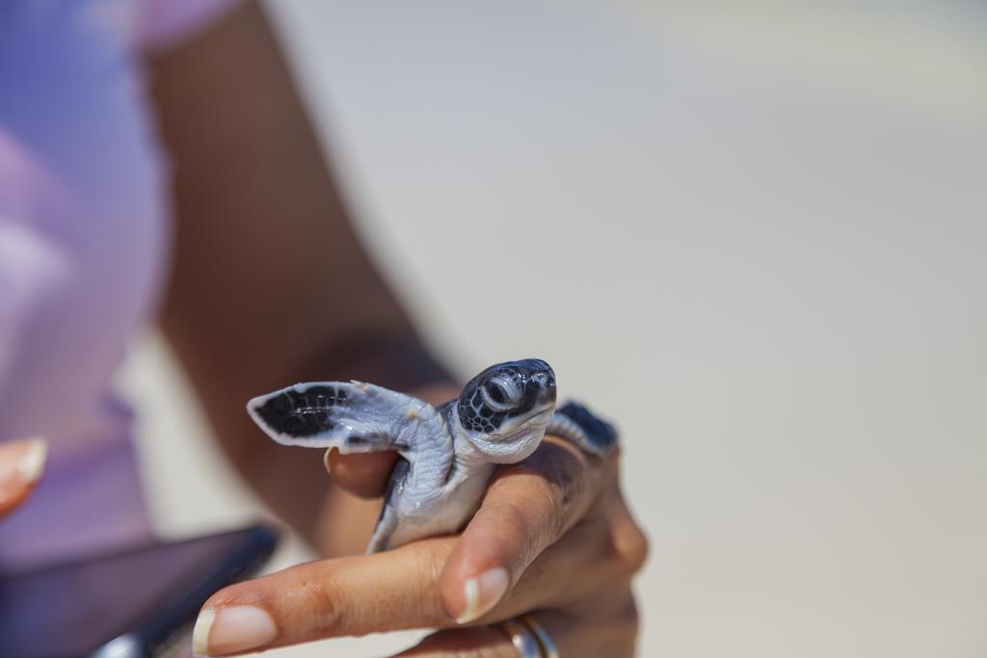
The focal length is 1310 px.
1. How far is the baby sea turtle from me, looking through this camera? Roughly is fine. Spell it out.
Twenty-six centimetres.
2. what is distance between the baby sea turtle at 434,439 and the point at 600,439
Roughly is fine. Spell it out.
Five centimetres.
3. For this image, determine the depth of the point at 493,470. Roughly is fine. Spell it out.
Twenty-seven centimetres.
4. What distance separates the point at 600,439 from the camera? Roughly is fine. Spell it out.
Twenty-nine centimetres.
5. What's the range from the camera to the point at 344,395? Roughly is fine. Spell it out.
Twenty-six centimetres.
